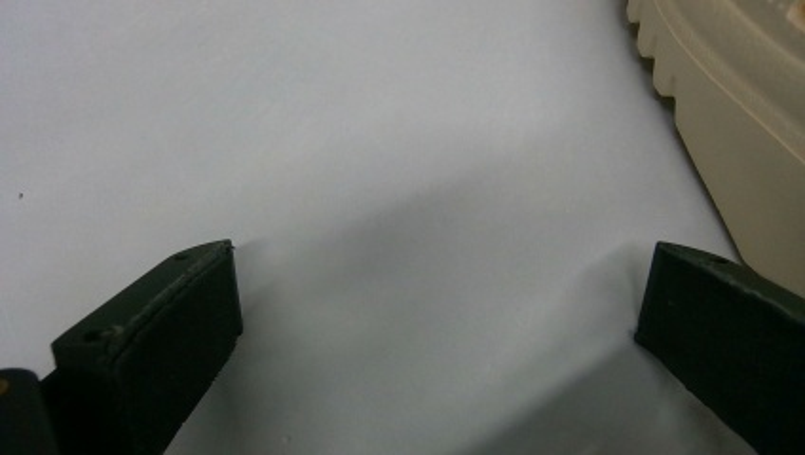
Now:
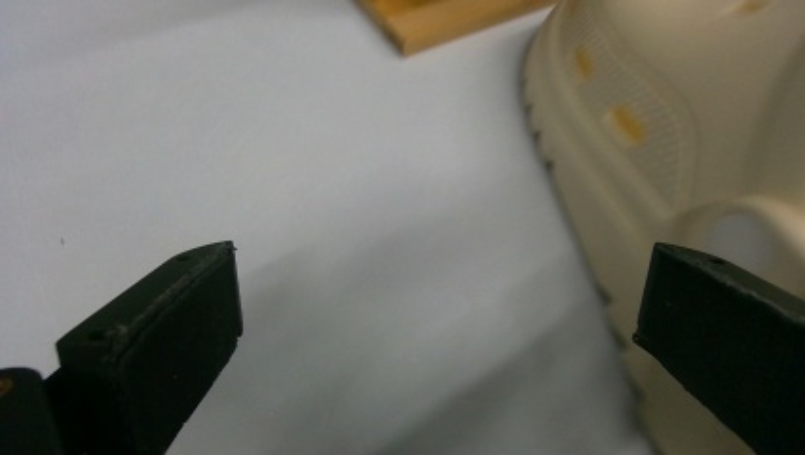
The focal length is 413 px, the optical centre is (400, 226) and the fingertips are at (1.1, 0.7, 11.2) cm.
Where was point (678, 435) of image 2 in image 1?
out of view
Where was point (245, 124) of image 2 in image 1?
[258, 49]
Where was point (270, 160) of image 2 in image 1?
[288, 94]
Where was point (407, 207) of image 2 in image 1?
[469, 159]
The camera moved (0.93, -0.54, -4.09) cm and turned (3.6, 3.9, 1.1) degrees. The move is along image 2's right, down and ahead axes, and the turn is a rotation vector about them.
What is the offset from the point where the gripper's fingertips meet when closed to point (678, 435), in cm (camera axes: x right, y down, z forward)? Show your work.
Match in image 1: out of view, so can't triangulate
Depth by eye ≈ 11.0 cm
Right of the camera = (x − centre x) × depth ÷ focal length = (678 − 400) × 11.0 ÷ 413 = 7.4 cm
Down from the camera = (y − centre y) × depth ÷ focal length = (435 − 226) × 11.0 ÷ 413 = 5.6 cm
From the fingertips = (right, down, depth) − fingertips = (7.4, 5.6, 11.0) − (1.1, 0.7, 11.2) = (6.3, 4.9, -0.2) cm
Between the fingers? no
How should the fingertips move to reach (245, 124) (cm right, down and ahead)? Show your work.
Match in image 1: (258, 49)
Lens distortion: small
Without the rotation = (258, 49) rotated by (-3.6, -3.9, -1.1) degrees = (227, 78)
Disparity in y = 78 − 124 = -46 px
Pixels from centre = 78 − 226 = -148 px
Depth = (focal length × move down − pixels from centre × move ahead) ÷ disparity = (413 × (-0.54) − (-148) × (-4.09)) ÷ (-46) = (-223.02 − 605.32) ÷ (-46) = -828.34 ÷ (-46) = 18.0 cm
Right of the camera = (x − centre x) × depth ÷ focal length = (245 − 400) × 18.0 ÷ 413 = -6.8 cm
Down from the camera = (y − centre y) × depth ÷ focal length = (124 − 226) × 18.0 ÷ 413 = -4.4 cm
From the fingertips = (right, down, depth) − fingertips = (-6.8, -4.4, 18.0) − (1.1, 0.7, 11.2) = (-7.9, -5.1, 6.8) cm
Between the fingers? no
